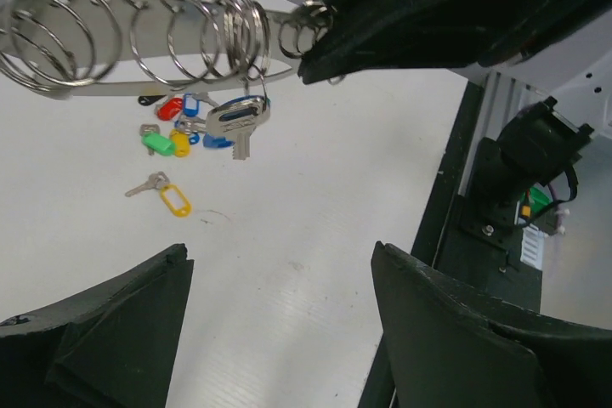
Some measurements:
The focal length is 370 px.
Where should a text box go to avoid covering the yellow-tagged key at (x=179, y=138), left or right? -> right
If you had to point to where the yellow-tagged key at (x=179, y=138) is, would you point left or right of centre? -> left
